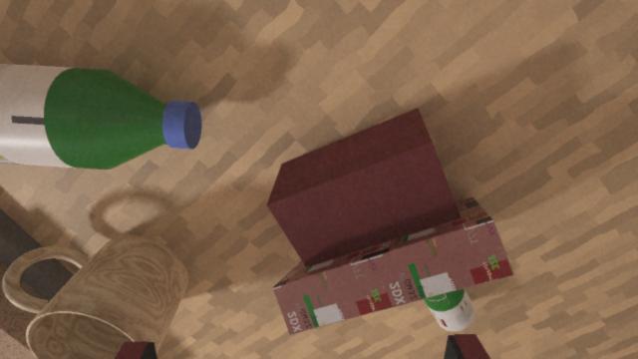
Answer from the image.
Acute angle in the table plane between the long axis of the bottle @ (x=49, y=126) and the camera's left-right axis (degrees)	2 degrees
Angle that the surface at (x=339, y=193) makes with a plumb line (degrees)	90 degrees
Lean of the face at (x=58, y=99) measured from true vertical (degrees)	48 degrees
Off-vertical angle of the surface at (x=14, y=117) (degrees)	69 degrees
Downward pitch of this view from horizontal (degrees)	60 degrees
